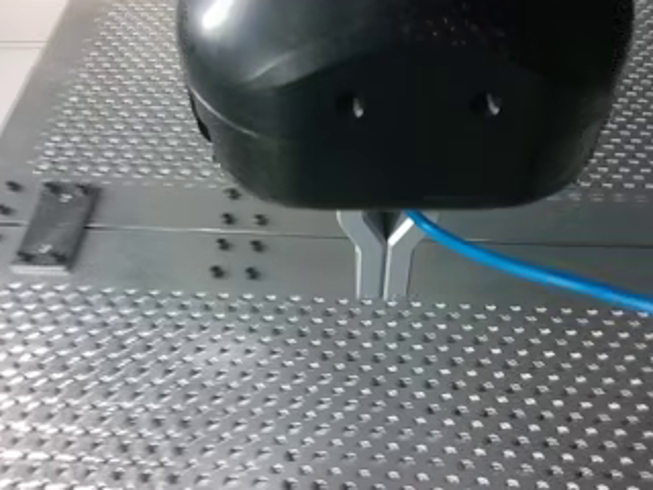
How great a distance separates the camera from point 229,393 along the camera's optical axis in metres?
0.464

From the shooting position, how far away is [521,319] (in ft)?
1.618

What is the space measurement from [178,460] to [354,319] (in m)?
0.169

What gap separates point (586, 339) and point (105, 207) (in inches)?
17.14

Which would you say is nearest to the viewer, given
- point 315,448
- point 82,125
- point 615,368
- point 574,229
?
point 315,448

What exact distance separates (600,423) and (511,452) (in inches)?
2.86

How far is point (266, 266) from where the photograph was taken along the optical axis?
0.535 metres

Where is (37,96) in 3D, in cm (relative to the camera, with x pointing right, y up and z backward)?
(-31.2, 16.0, -68.3)

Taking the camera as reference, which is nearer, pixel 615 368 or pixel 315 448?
pixel 315 448

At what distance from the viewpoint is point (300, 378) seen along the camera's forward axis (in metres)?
0.471

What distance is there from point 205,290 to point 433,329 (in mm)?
192

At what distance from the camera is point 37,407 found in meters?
0.466

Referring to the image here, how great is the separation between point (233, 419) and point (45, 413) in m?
0.141

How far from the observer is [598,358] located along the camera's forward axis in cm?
47.3

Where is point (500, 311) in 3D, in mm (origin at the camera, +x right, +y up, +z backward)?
(141, -54, -498)

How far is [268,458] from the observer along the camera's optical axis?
43.3 cm

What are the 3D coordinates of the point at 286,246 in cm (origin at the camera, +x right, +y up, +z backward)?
(-3.5, -0.1, -54.7)

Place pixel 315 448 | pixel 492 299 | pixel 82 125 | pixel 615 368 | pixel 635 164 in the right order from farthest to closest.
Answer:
1. pixel 82 125
2. pixel 635 164
3. pixel 492 299
4. pixel 615 368
5. pixel 315 448

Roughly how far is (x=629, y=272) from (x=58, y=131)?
56.3 cm

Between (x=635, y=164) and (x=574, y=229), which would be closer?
(x=574, y=229)

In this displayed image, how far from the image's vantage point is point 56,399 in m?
0.468

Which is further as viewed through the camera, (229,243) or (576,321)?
(229,243)

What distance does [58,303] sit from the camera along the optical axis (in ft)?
1.708
